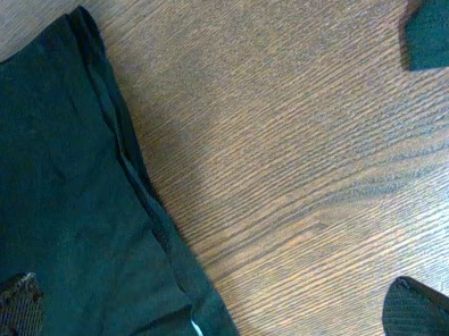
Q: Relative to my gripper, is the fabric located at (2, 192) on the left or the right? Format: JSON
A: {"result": "left"}
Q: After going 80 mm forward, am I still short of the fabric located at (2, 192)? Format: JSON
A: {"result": true}
